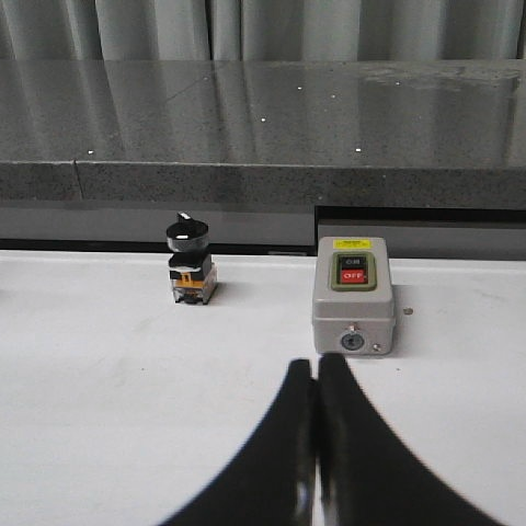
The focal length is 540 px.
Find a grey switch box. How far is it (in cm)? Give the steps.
Location: (353, 295)
Endpoints: (313, 295), (392, 295)
Size in the image = 392 − 313 = 79 px
Physical size ≈ 5.6 cm
Distance = focal length × physical size ÷ size in the image = 540 × 5.6 ÷ 79 = 38.3 cm
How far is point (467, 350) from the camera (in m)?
0.41
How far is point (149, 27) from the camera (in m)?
1.09
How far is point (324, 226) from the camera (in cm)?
52.7
